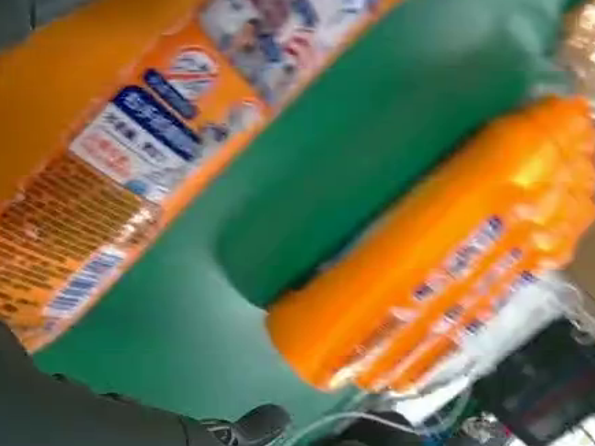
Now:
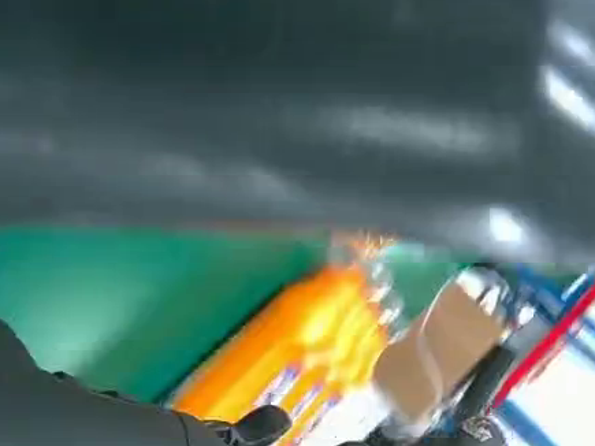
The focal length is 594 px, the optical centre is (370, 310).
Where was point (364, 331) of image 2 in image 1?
[578, 188]
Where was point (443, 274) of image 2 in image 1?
out of view
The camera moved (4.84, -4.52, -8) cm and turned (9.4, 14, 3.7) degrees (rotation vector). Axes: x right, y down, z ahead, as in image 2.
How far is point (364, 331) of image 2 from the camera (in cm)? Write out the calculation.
Same point in image 1: (578, 188)
Lens distortion: small
With the camera's turn undone = (578, 188) rotated by (-9.4, -14, -3.7) degrees = (418, 283)
Shift in x = 418 - 364 = 54 px
Pixels from centre = 418 - 370 = 48 px
Depth = (focal length * move right - pixels from centre * move ahead) / shift = (594 * 4.84 - 48 * (-8)) / 54 = (2874.96 - (-384)) / 54 = 3258.96 / 54 = 60.4 cm
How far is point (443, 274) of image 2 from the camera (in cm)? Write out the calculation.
Same point in image 1: out of view, so can't triangulate
Depth ≈ 86.8 cm
